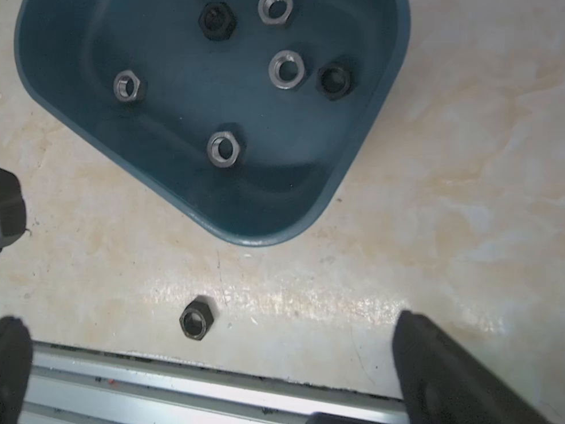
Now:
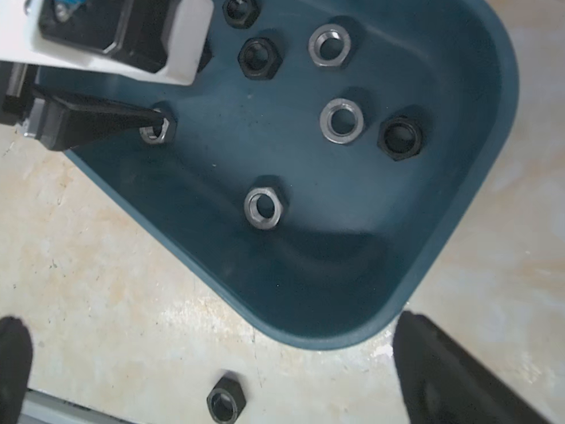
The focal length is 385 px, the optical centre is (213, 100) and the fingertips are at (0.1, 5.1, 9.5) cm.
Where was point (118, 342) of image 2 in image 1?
[99, 284]
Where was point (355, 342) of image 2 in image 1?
[293, 233]
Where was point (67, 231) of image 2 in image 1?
[48, 191]
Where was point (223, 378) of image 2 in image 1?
[193, 301]
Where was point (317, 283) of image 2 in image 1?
[269, 206]
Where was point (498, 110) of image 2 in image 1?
[394, 49]
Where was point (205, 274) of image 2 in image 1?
[174, 198]
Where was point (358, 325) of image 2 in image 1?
[295, 221]
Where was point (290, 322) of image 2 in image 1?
[244, 228]
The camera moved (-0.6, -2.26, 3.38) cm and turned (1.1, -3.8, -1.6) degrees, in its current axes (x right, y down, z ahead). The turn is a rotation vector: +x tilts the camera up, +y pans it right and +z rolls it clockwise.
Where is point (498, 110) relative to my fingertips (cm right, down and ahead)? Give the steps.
Match in image 1: (394, 49)
Lens distortion: small
Corrected for the turn = (394, 49) rotated by (-1.1, 3.8, 1.6) degrees = (427, 60)
Disparity in x = 427 − 498 = -71 px
Pixels from centre = 427 − 213 = 214 px
Depth = (focal length × move right − pixels from centre × move ahead) ÷ disparity = (385 × (-0.6) − 214 × 3.38) ÷ (-71) = (-231 − 723.32) ÷ (-71) = -954.32 ÷ (-71) = 13.4 cm
Right of the camera = (x − centre x) × depth ÷ focal length = (498 − 213) × 13.4 ÷ 385 = 9.9 cm
Down from the camera = (y − centre y) × depth ÷ focal length = (110 − 100) × 13.4 ÷ 385 = 0.3 cm
Offset = (right, down, depth) − fingertips = (9.9, 0.3, 13.4) − (0.1, 5.1, 9.5) = (9.8, -4.8, 3.9) cm
Between the fingers? no
